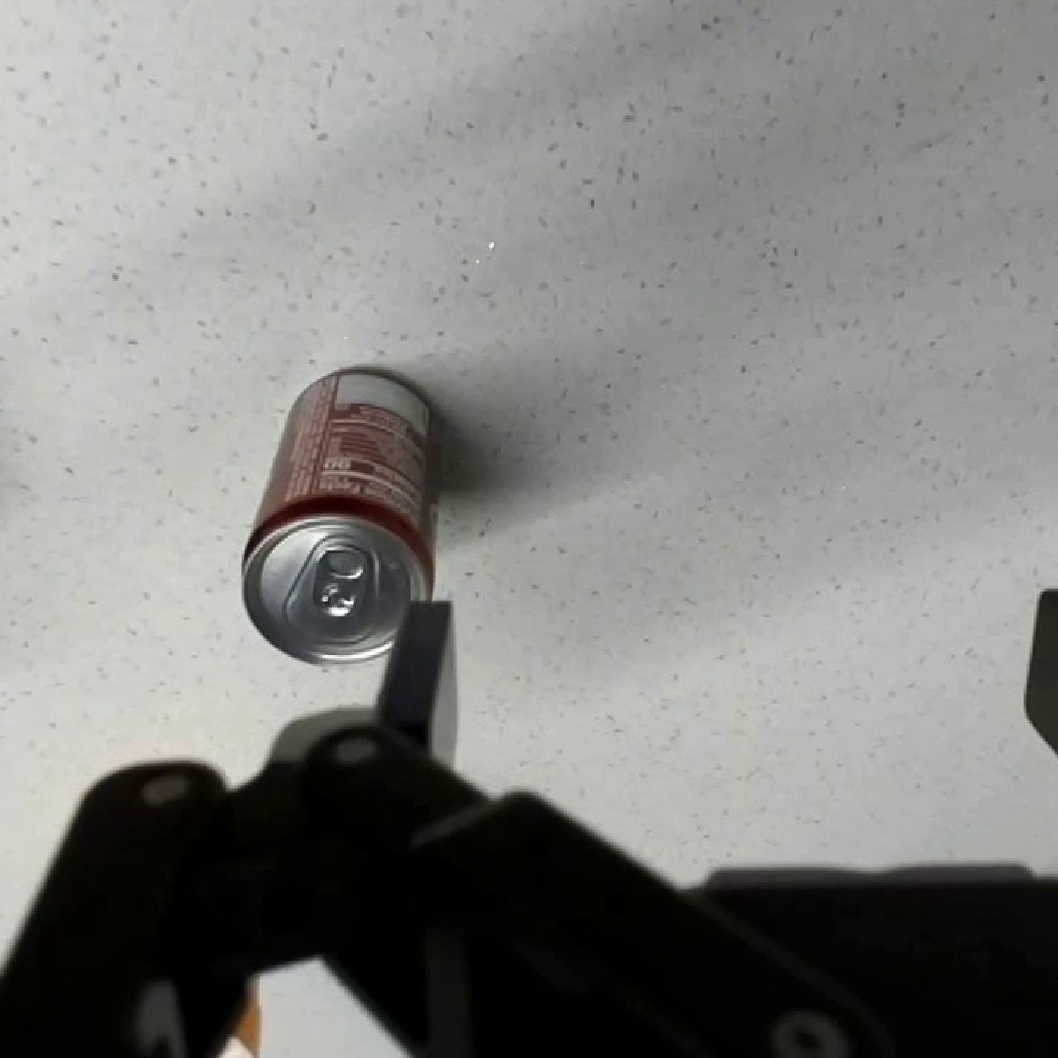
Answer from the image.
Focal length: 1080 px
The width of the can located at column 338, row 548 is 5.2 centimetres.
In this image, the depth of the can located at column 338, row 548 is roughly 30.9 centimetres.
